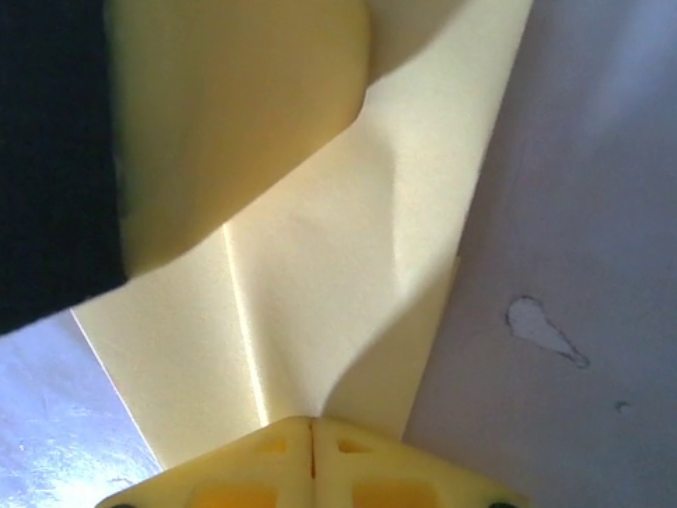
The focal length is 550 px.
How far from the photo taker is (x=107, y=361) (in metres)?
0.11

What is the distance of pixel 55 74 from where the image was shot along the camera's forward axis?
3.7 centimetres

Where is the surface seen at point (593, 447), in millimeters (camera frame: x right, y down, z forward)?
(34, 26, 76)

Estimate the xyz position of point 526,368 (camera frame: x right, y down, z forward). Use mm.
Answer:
(26, 16, 77)

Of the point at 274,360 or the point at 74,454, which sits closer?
the point at 274,360

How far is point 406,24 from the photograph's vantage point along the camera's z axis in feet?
0.22

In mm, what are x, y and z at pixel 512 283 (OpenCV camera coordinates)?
(23, 4, 74)

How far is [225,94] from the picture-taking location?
46mm

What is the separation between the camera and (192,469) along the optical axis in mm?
72

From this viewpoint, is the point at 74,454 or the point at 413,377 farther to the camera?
the point at 74,454

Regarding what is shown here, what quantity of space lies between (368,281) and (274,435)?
0.090ft

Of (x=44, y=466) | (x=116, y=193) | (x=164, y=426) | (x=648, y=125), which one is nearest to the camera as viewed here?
(x=116, y=193)

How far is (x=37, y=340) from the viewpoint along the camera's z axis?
118 millimetres

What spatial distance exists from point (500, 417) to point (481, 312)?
0.02 meters

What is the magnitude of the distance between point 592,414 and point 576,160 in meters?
0.03

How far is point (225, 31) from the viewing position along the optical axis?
44mm

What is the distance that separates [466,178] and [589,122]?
0.61 inches

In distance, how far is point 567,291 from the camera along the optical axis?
0.07 m

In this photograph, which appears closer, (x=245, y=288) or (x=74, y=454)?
(x=245, y=288)

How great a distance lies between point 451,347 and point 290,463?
2.8cm

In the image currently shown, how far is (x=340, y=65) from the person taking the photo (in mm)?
63

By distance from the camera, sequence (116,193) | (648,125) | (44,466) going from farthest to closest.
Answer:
(44,466), (648,125), (116,193)
